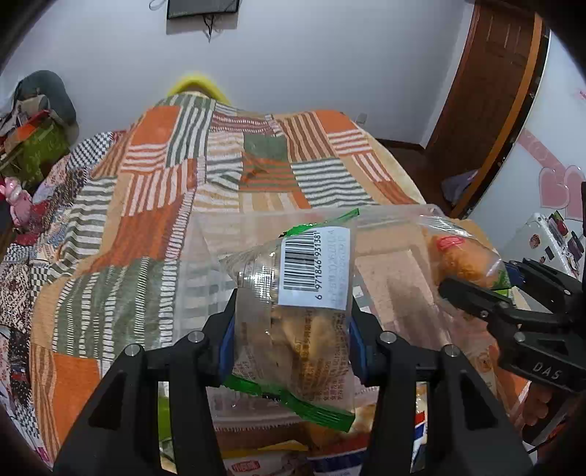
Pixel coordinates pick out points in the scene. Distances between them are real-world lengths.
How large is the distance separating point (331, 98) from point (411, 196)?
1304 mm

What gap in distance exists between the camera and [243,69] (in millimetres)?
1069

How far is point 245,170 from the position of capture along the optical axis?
1.390 feet

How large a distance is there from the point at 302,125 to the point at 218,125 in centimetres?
23.5

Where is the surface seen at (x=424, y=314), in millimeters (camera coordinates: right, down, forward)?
(143, 85, 205)

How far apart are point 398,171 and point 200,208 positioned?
1.498 ft

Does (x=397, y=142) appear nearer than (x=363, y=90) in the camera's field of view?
No

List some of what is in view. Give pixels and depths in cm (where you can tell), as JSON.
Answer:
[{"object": "clear snack packet", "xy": [293, 322]}, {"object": "transparent box", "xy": [385, 234]}, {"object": "patchwork blanket", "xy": [165, 190], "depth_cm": 38.5}]

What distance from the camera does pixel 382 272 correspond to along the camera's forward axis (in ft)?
0.78

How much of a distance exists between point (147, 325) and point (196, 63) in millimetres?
1404

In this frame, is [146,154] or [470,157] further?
[470,157]

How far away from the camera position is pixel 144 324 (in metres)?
0.18

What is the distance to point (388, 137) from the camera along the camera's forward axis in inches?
71.90

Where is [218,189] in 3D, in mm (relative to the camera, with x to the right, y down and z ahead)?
(-130, -82, 368)

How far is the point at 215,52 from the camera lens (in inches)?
36.36

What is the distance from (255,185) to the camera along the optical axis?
0.42m

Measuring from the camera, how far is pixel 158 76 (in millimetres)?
895

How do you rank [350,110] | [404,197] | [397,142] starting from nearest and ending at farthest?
1. [404,197]
2. [350,110]
3. [397,142]
